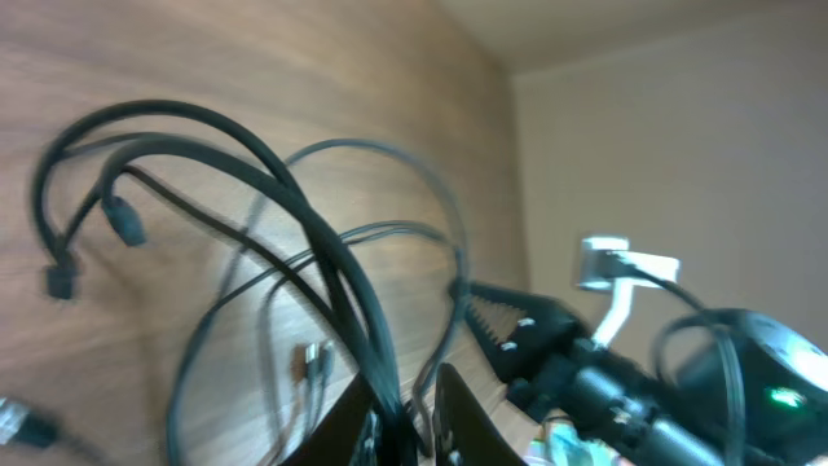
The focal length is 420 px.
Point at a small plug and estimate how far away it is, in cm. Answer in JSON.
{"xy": [122, 215], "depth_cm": 23.8}
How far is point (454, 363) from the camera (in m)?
0.584
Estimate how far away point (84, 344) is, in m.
0.219
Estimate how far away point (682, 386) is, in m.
0.256
